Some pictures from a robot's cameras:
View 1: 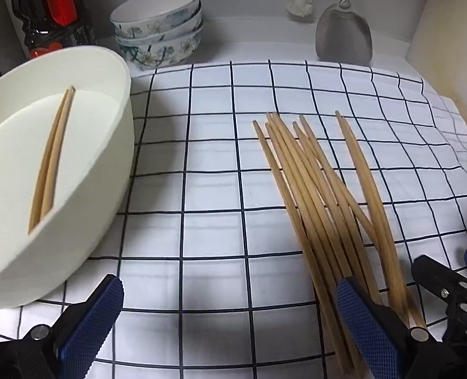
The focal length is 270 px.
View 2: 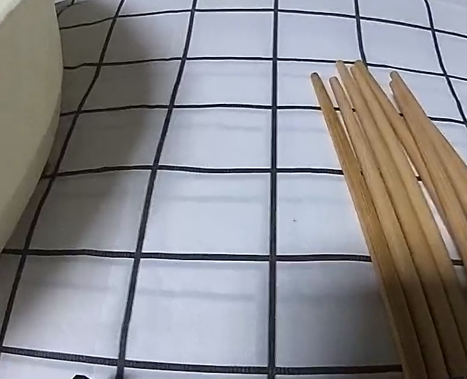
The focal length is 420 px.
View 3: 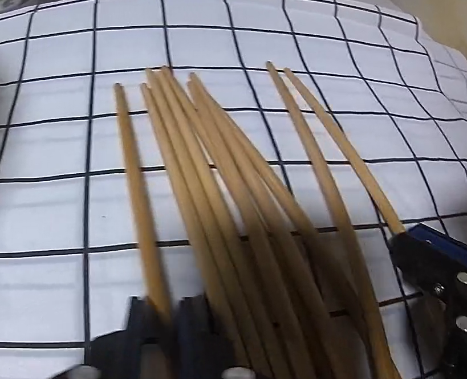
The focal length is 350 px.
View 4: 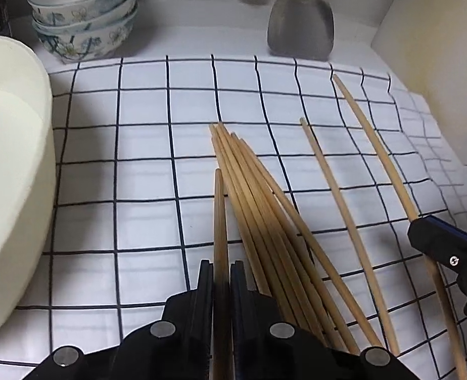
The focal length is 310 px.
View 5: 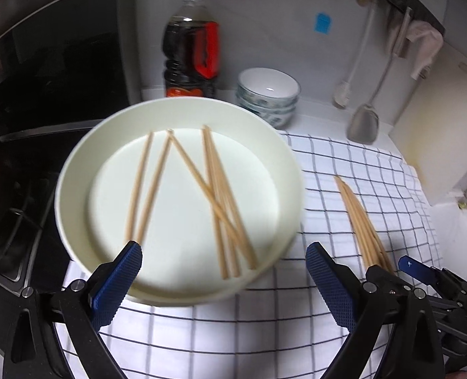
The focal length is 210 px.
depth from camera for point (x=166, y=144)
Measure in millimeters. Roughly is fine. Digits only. 295
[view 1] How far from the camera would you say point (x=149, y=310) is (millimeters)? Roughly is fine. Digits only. 159
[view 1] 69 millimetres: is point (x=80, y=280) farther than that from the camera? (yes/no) Yes
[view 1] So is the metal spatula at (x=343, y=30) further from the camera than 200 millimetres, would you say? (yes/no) Yes
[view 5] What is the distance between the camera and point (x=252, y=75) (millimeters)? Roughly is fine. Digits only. 345
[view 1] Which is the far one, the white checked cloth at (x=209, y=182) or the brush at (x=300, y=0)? brush
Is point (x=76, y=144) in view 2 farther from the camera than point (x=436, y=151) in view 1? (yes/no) No
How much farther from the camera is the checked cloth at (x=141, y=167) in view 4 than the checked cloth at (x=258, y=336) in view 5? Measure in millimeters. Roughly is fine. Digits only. 54
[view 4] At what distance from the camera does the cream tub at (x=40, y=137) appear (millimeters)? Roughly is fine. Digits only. 138
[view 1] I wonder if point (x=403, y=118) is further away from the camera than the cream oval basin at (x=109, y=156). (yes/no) Yes
